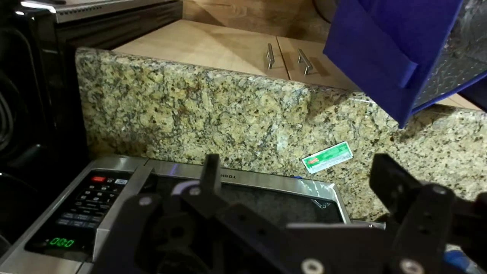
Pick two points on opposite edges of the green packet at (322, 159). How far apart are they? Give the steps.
Physical size ≈ 9.5 cm
Edge pixels: (306, 166), (350, 148)
Size in the image = √((350 − 306)² + (166 − 148)²) = 48 px
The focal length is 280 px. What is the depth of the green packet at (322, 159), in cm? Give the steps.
Distance = focal length × physical size ÷ size in the image = 280 × 9.5 ÷ 48 = 55.4 cm
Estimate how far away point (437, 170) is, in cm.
57.7
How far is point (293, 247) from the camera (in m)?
0.07
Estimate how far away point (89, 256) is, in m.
0.36
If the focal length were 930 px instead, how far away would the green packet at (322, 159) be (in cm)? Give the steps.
Distance = focal length × physical size ÷ size in the image = 930 × 9.5 ÷ 48 = 184.1 cm
